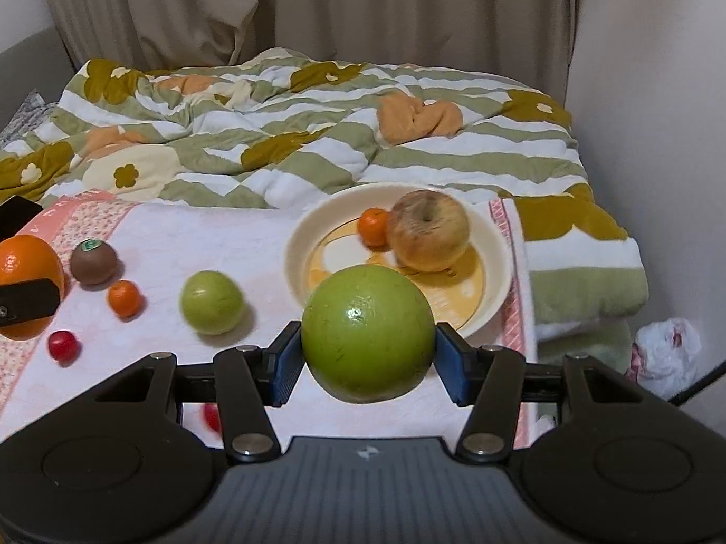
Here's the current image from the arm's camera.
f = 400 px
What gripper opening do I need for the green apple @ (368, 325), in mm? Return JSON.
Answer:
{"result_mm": 43}
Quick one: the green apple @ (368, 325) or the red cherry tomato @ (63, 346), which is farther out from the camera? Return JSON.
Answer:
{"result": "red cherry tomato"}
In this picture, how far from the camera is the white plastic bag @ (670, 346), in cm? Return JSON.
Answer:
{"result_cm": 53.3}
